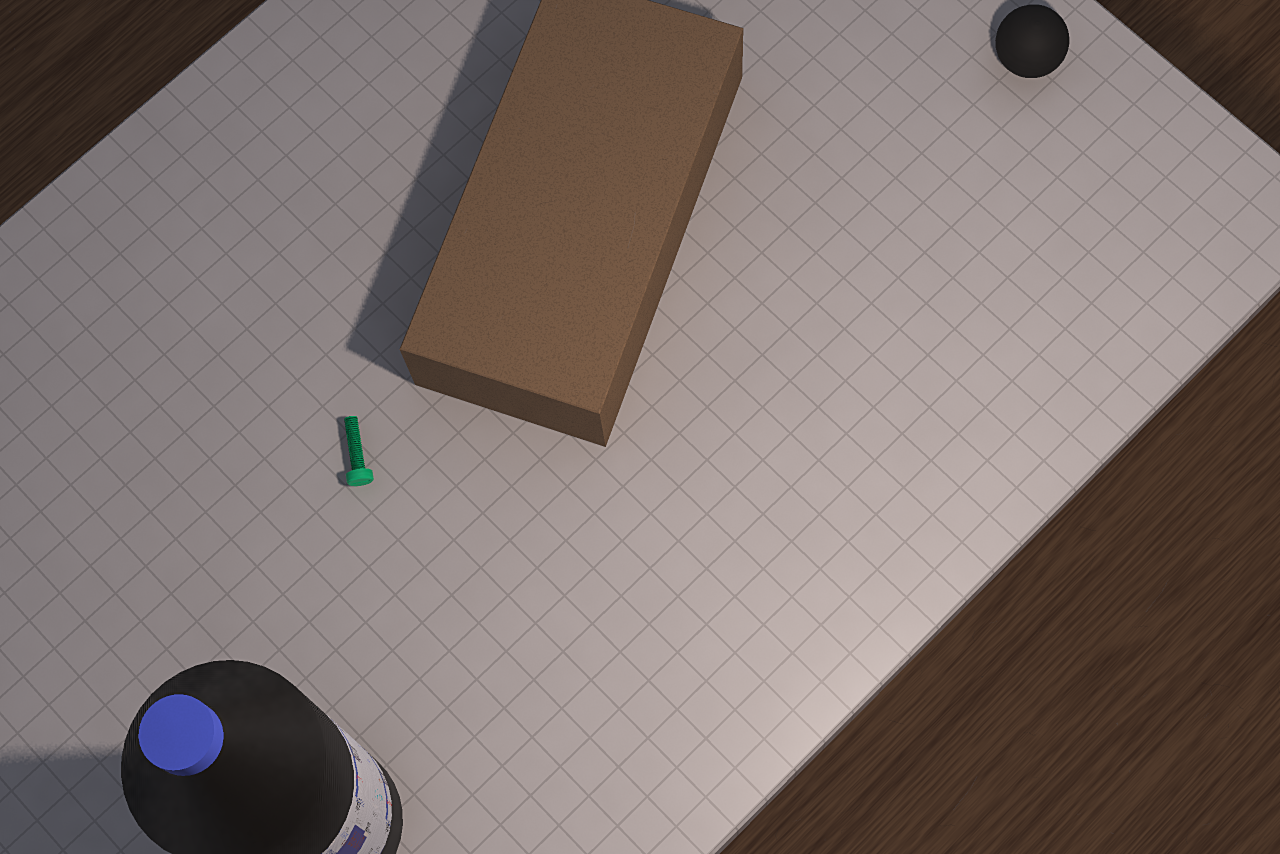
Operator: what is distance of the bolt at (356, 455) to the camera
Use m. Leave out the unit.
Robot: 1.156
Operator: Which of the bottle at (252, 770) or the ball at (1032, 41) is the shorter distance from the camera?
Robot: bottle
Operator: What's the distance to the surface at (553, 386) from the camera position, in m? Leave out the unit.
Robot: 1.110
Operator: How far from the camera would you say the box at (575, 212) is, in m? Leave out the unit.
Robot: 1.140
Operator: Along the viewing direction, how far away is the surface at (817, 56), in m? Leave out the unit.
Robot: 1.233
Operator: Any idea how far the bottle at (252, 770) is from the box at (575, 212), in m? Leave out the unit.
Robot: 0.412
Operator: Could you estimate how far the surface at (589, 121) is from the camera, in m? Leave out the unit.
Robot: 1.156
